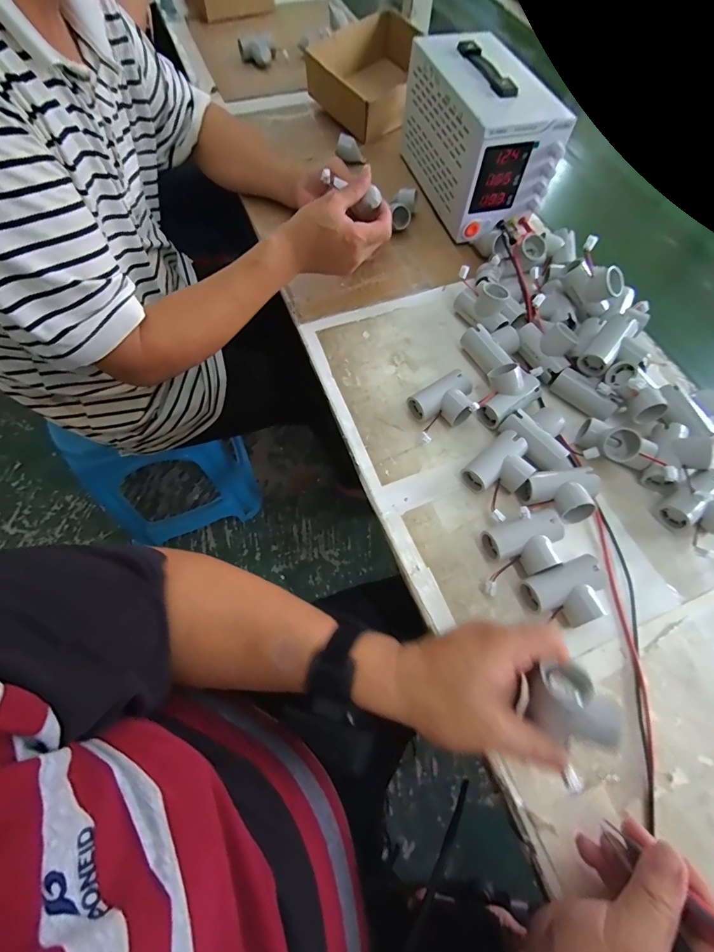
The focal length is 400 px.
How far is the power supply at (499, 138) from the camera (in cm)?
60.5
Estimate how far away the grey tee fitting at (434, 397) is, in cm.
47.3
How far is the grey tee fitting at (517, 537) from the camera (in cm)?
40.1
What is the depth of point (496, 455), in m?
0.420
